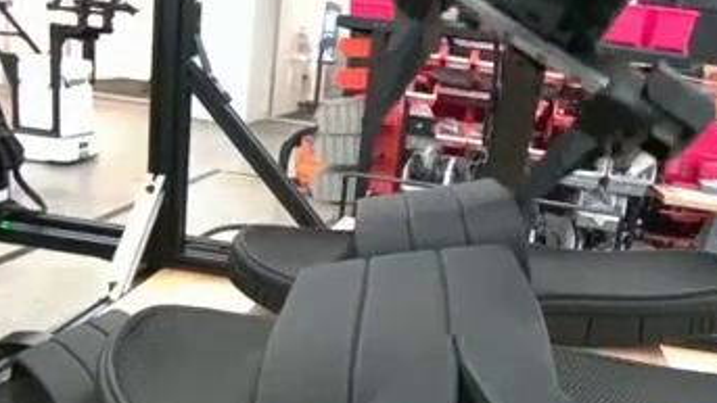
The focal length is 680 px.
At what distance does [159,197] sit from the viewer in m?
0.736

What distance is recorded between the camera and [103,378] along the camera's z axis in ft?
0.623

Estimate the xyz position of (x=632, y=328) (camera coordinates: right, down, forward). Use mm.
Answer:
(126, 58, 299)

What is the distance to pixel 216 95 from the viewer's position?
0.725m

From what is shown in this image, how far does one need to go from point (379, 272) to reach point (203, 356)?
6.3 centimetres

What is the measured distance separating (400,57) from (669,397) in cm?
20.2

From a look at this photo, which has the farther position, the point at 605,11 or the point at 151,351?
the point at 605,11

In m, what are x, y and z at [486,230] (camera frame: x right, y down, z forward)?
(0.055, 0.013, 0.289)

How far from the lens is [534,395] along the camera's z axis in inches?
3.05

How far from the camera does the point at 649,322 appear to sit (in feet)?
0.984

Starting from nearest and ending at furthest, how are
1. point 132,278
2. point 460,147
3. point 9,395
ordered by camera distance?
point 9,395, point 132,278, point 460,147

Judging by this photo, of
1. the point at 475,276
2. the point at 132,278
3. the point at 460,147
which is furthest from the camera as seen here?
the point at 460,147

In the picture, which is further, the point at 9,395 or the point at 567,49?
the point at 9,395

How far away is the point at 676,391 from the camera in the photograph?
210 millimetres

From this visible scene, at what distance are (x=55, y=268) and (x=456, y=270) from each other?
119.64 inches

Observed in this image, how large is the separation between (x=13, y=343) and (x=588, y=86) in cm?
48.6

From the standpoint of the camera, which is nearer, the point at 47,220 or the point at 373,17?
the point at 47,220

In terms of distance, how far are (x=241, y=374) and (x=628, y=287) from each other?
19.2 cm

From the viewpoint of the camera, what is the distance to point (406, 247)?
28.5 cm

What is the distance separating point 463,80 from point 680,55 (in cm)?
66.6

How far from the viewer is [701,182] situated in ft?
7.046

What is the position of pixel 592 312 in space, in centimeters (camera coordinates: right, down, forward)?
(10.6, 5.0, 29.6)

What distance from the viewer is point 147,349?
213mm
